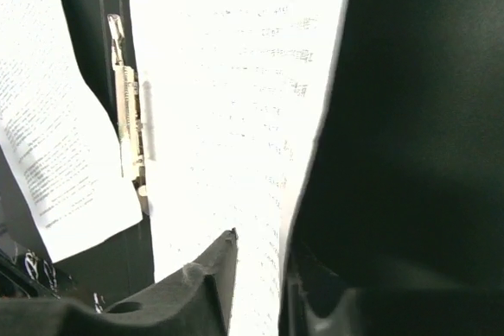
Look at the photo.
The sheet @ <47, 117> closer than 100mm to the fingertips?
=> no
